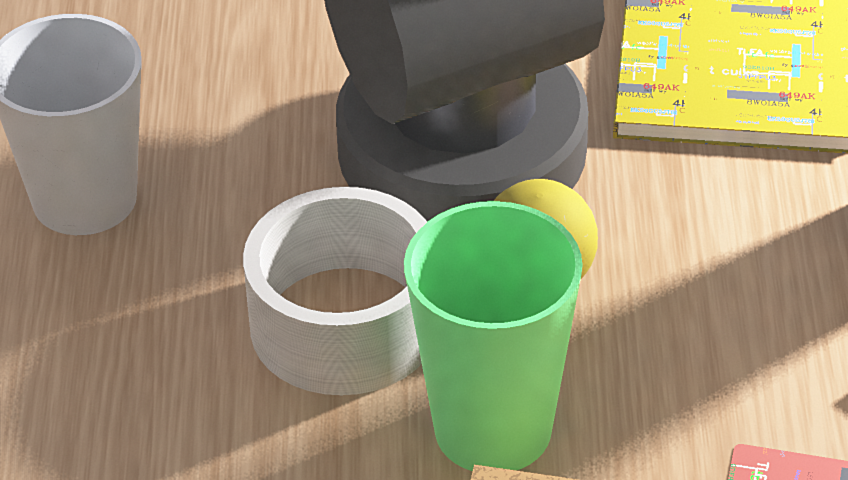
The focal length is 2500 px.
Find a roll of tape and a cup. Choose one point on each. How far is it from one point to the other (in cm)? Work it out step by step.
Roll of tape: pixel (321, 246), depth ~ 121.8 cm
Cup: pixel (81, 145), depth ~ 119.9 cm
Offset across the image ~ 12.4 cm
Depth offset = 121.8 - 119.9 = 1.9 cm
Straight-line distance = sqrt(offset across the image**2 + depth offset**2) = sqrt(12.4**2 + 1.9**2) = 12.5 cm
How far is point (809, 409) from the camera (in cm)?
116.0
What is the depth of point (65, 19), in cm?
123.2
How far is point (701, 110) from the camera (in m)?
1.291
